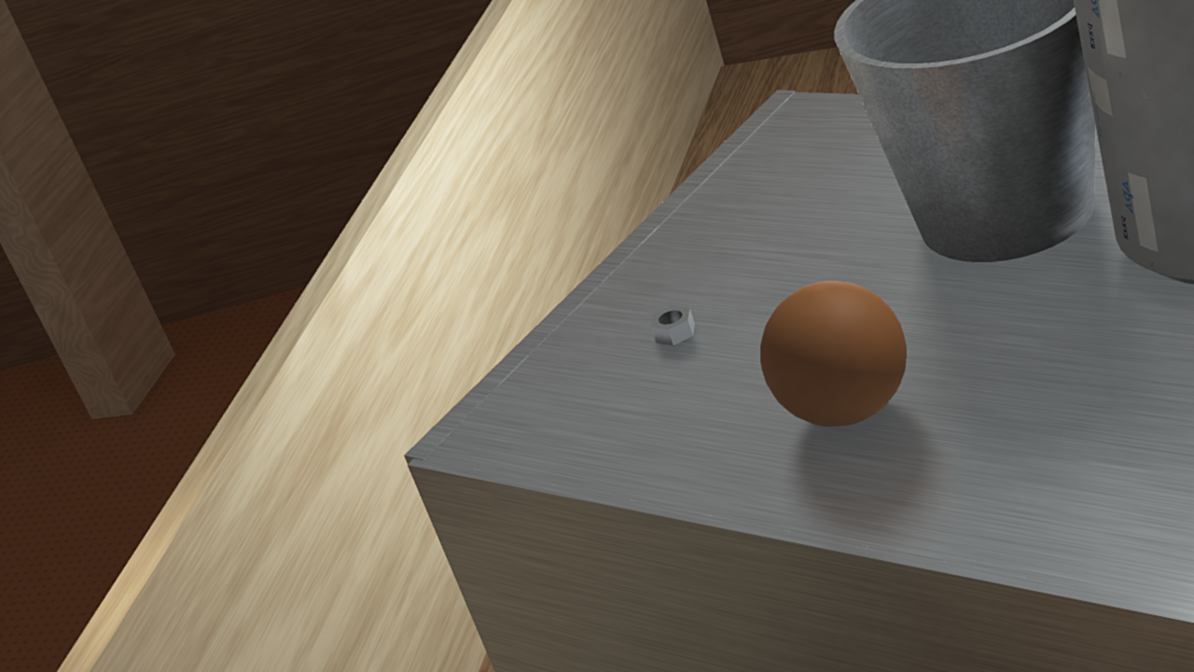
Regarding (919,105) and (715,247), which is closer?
(919,105)

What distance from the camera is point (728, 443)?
1.907 feet

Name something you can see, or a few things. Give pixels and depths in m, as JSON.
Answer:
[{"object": "nut", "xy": [673, 325], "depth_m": 0.635}, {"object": "ball", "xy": [833, 354], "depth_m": 0.545}]

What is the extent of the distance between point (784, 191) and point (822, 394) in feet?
0.560

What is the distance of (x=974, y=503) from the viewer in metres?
0.524

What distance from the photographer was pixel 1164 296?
0.579 metres

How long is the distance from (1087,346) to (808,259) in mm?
119

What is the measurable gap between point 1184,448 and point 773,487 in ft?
0.375

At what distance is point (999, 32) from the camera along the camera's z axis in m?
0.645

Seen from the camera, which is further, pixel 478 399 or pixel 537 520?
pixel 478 399

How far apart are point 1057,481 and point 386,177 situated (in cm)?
86.9

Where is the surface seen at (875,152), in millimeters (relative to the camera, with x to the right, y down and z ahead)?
(103, -67, 709)

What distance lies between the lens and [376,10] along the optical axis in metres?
3.384

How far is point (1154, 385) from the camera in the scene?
54.4 centimetres

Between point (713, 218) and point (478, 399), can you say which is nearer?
point (478, 399)

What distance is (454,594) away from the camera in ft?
4.382

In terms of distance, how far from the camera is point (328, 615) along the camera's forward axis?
3.834 ft

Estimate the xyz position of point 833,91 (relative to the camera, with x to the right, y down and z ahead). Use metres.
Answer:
(0.242, -0.250, 1.971)
